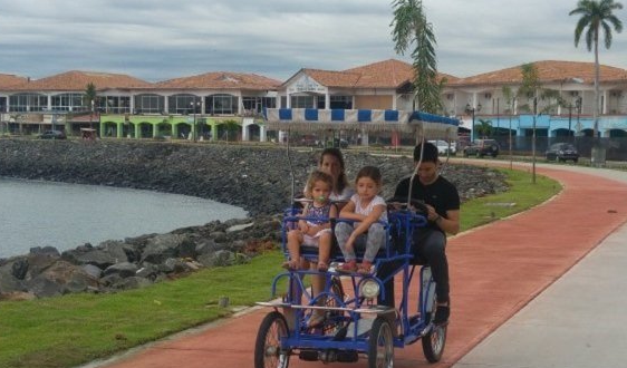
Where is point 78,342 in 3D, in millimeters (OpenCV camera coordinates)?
(-2179, 1475, 10162)

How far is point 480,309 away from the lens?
12.3 meters

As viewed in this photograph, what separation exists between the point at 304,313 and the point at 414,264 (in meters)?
1.22

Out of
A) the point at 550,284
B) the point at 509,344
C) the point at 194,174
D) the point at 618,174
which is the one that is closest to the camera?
the point at 509,344

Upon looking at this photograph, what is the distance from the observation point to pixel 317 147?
505 inches

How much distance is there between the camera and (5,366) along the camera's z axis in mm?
9114

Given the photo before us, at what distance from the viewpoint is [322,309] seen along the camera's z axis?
8448 mm

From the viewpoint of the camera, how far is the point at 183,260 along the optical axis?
1985 cm

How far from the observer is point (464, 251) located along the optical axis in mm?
18065

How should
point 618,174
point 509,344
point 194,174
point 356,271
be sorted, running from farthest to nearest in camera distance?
point 194,174
point 618,174
point 509,344
point 356,271

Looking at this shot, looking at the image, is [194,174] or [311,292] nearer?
[311,292]

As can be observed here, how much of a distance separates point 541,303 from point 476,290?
1.25m

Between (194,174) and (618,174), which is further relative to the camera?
(194,174)

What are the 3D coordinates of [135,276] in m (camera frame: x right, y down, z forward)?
(-2.96, 1.53, 18.23)

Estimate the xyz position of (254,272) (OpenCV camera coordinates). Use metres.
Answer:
(-0.86, 1.30, 16.00)

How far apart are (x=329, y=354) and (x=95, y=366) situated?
2.20m

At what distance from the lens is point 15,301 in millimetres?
14190

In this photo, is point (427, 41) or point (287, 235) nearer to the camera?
point (287, 235)

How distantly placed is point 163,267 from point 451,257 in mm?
4947

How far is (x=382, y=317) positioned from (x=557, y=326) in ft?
11.8

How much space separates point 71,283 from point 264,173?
178 feet

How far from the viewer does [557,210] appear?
1087 inches

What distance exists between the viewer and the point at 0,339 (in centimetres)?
1056
